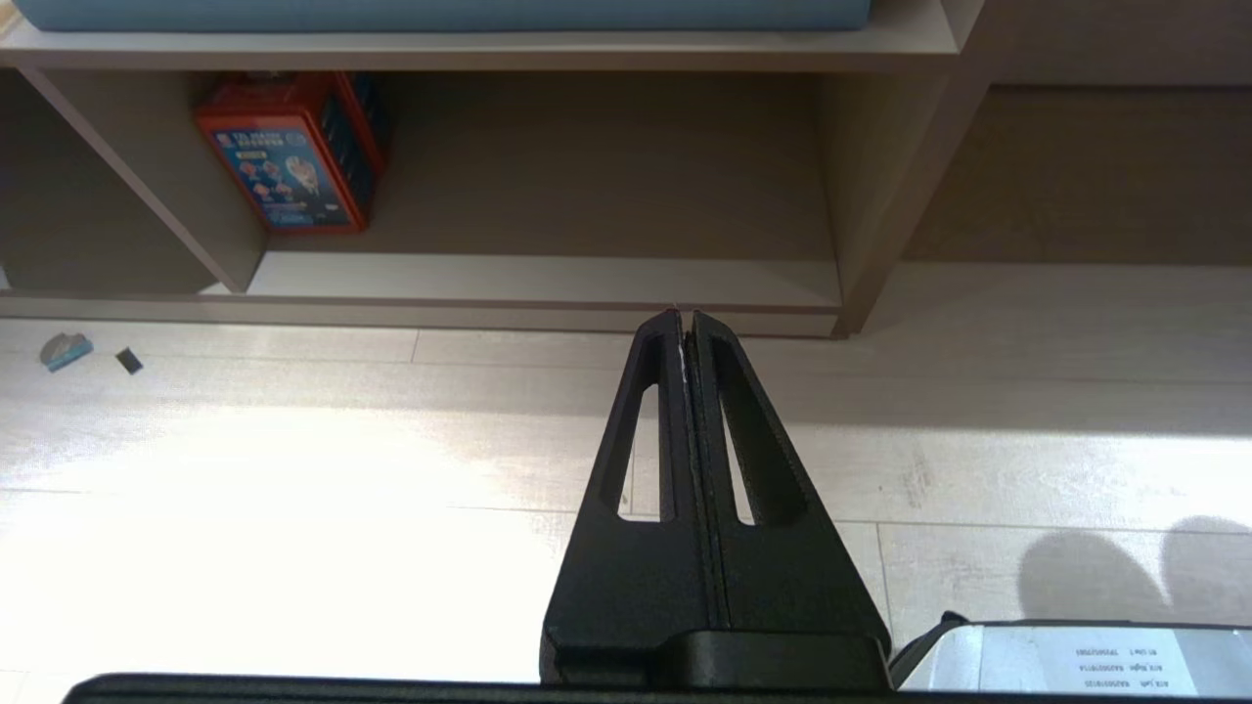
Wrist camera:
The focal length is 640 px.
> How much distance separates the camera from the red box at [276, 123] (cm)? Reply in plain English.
In camera coordinates, the red box at [276, 123] has a depth of 72.6 cm.
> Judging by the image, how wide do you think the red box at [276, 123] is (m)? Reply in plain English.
The width across the red box at [276, 123] works out to 0.157 m.
